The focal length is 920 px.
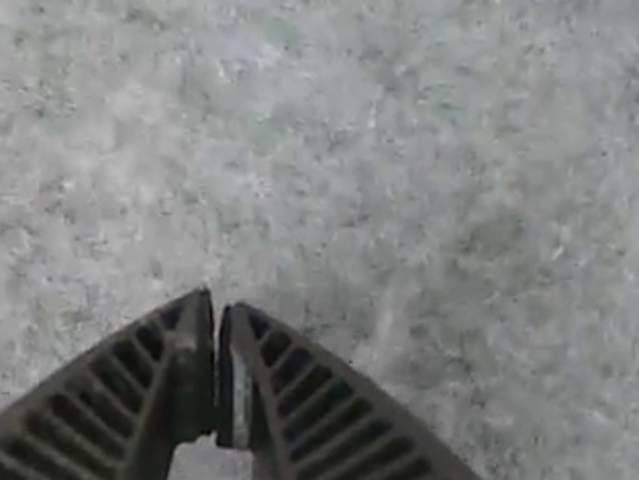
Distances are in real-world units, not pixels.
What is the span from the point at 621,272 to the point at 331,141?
0.074 meters

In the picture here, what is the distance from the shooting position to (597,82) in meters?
0.234

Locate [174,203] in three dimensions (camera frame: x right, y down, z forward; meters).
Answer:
(-0.030, -0.008, 0.190)

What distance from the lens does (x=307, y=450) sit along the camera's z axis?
0.103 meters

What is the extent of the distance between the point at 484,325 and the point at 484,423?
0.067ft

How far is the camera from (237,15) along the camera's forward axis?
0.680ft

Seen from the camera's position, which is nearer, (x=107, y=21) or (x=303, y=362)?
(x=303, y=362)

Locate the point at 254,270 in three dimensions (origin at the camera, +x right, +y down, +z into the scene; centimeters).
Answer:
(-1.4, 0.6, 19.2)

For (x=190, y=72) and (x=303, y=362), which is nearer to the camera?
(x=303, y=362)

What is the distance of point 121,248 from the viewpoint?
0.184m

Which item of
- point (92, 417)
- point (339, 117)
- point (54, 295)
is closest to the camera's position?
point (92, 417)

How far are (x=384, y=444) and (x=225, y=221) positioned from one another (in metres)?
0.100

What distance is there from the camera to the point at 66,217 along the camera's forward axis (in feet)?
0.598

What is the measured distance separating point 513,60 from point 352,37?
0.042 metres

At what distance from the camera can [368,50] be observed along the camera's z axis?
8.51 inches

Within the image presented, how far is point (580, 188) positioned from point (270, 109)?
77 millimetres

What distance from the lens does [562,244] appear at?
0.218m

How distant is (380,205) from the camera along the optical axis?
20.6 cm

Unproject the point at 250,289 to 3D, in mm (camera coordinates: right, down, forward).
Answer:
(-14, 10, 191)

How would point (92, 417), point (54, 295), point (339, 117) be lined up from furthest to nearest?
point (339, 117)
point (54, 295)
point (92, 417)

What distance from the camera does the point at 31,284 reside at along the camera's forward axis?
17.7 centimetres

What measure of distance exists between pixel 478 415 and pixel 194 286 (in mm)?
65

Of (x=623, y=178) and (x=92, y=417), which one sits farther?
(x=623, y=178)
